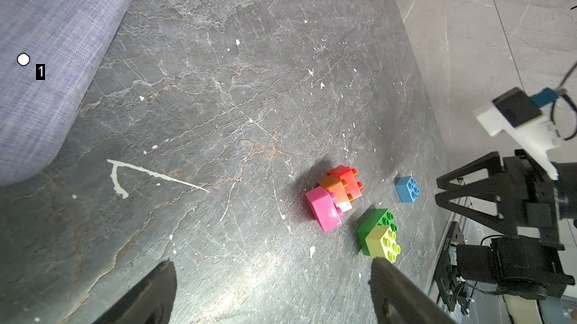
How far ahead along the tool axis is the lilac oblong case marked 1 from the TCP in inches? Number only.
1.7
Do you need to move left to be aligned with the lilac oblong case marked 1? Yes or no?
Yes.
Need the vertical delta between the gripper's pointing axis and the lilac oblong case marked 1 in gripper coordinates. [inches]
up 3.0
